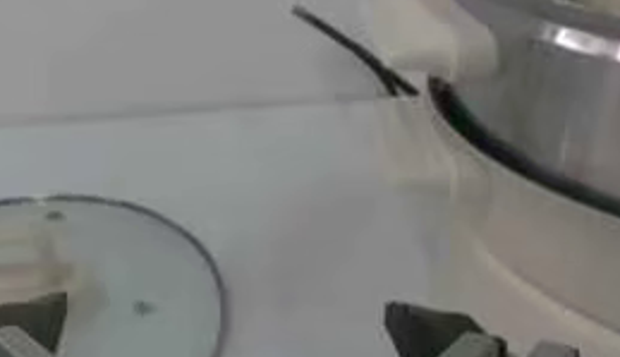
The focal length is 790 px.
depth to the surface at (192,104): 71.5 cm
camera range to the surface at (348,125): 69.3 cm
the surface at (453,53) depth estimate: 31.9 cm
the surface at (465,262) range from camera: 38.7 cm
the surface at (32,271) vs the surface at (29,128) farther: The surface at (29,128)
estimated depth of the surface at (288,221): 57.5 cm
